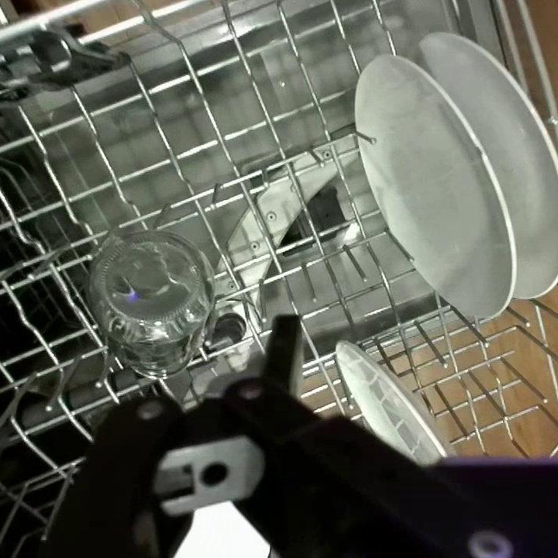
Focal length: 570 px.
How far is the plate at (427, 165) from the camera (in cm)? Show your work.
Physical size ≈ 19.4 cm
Edge pixels: (373, 59), (496, 314)
Size in pixels = sqrt((496 - 373)^2 + (314 - 59)^2) = 283 px
Distance from the camera = focal length * physical size / size in pixels = 570 * 19.4 / 283 = 39.1 cm
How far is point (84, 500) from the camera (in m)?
0.085
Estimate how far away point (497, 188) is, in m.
0.322
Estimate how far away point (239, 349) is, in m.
0.537
